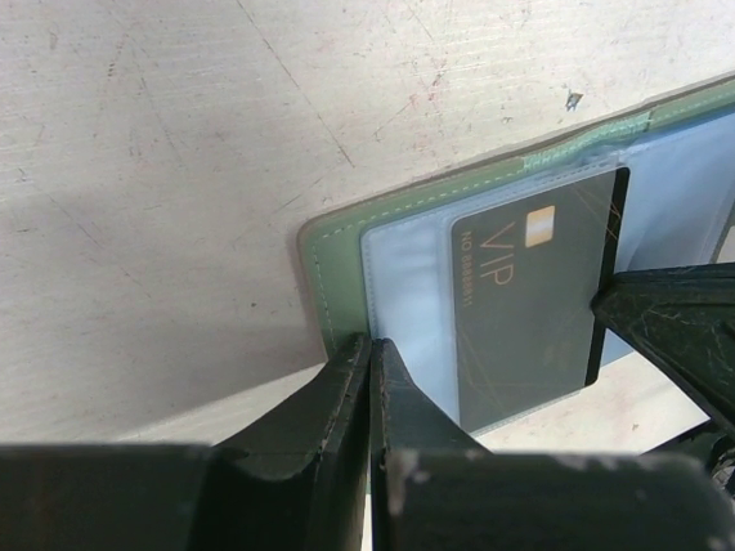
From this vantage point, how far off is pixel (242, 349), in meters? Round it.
0.14m
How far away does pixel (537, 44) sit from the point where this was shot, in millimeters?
124mm
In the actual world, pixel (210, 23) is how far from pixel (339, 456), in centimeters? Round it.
7cm
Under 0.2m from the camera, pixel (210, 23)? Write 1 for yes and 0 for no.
1
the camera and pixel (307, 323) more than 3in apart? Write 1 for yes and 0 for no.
1
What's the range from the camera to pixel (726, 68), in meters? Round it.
0.16m
